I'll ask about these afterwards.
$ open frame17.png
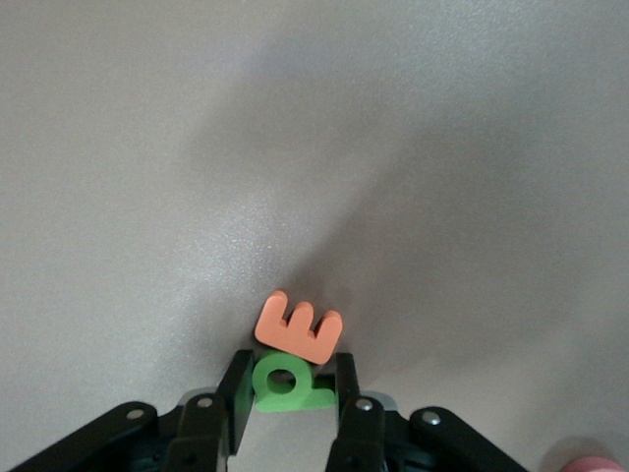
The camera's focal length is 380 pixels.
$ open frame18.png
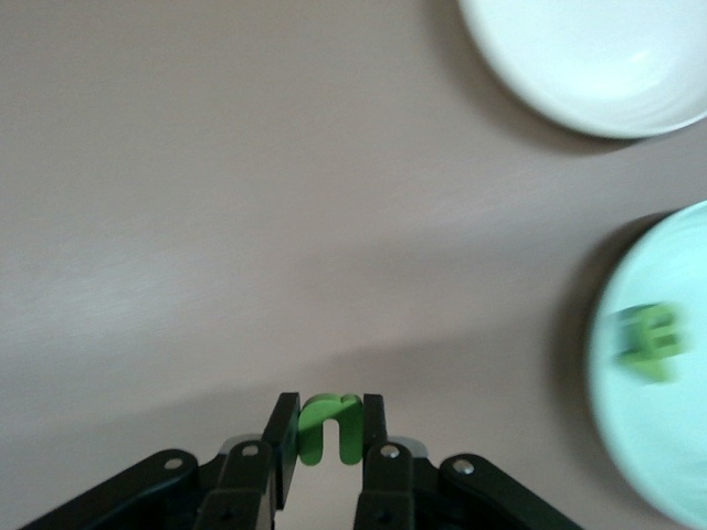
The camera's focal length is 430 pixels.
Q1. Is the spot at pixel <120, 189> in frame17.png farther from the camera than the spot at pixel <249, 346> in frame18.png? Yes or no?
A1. No

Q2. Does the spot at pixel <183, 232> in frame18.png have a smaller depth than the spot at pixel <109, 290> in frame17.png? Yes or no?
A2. No

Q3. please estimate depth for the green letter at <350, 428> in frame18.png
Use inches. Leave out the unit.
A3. 5.7

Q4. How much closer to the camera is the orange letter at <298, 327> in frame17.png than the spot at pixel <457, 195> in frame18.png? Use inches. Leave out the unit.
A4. 4.0

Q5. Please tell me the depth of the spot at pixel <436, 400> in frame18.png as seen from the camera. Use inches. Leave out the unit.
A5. 9.7

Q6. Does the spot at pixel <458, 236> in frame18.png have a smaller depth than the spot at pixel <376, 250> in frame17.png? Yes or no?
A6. No

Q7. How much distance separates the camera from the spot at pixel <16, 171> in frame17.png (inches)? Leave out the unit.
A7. 6.0

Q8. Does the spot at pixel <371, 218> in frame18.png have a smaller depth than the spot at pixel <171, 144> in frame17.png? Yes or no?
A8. No

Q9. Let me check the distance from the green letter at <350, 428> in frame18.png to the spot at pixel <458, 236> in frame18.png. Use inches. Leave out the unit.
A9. 5.6

